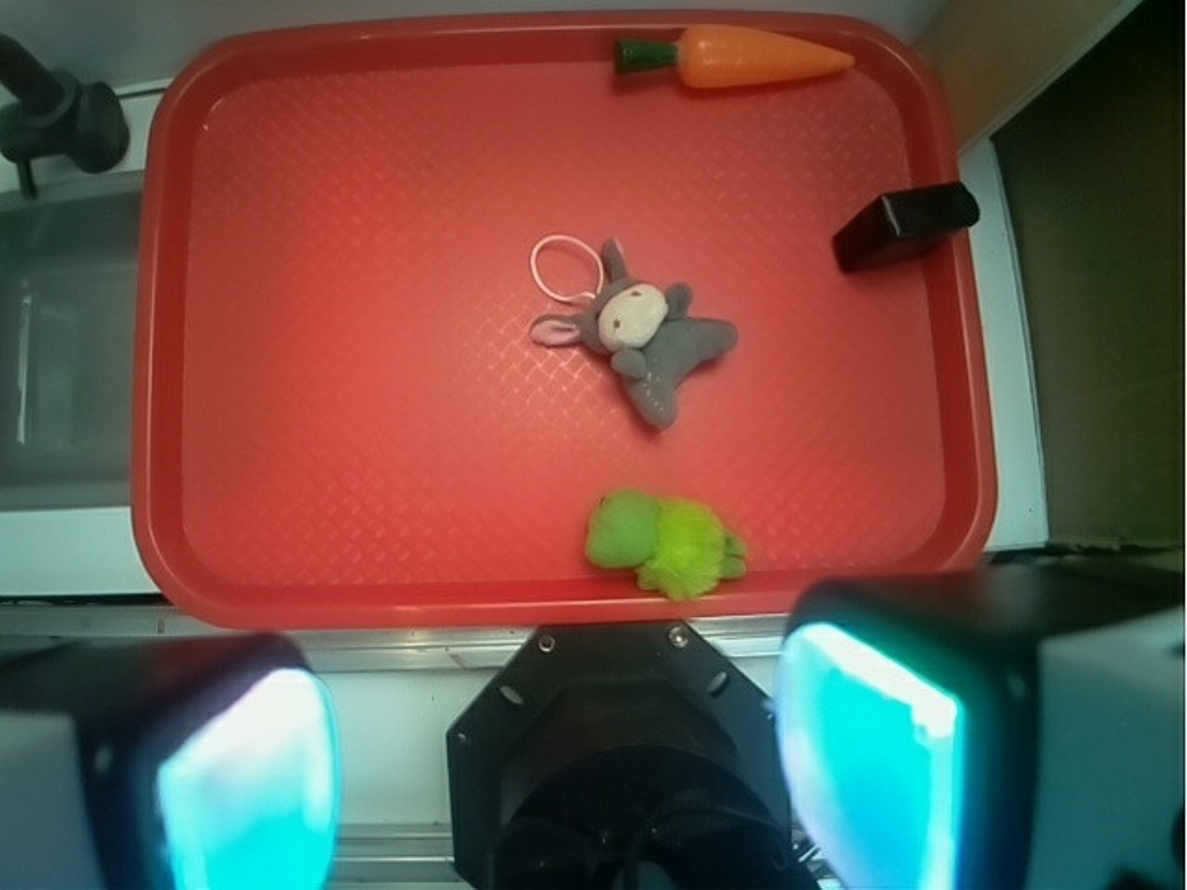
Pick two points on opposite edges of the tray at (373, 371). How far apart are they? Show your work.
Physical size: about 41.0 cm
Edges: (138, 334), (974, 304)
Size in the image = sqrt((974 - 138)^2 + (334 - 304)^2) = 837 px
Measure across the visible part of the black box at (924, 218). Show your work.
Physical size: about 6.6 cm
Edges: (833, 245), (978, 203)
Size in the image = sqrt((978 - 833)^2 + (245 - 203)^2) = 151 px
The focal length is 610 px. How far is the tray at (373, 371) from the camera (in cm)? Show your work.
Distance from the camera = focal length * physical size / size in the image = 610 * 41.0 / 837 = 29.9 cm
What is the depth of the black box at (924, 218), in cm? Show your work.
Distance from the camera = focal length * physical size / size in the image = 610 * 6.6 / 151 = 26.7 cm
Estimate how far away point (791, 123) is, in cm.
31.6
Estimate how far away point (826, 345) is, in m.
0.305
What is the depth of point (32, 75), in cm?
26.2
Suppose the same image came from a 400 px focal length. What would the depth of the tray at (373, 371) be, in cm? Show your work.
Distance from the camera = focal length * physical size / size in the image = 400 * 41.0 / 837 = 19.6 cm
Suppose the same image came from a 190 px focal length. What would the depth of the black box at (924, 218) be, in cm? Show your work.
Distance from the camera = focal length * physical size / size in the image = 190 * 6.6 / 151 = 8.3 cm
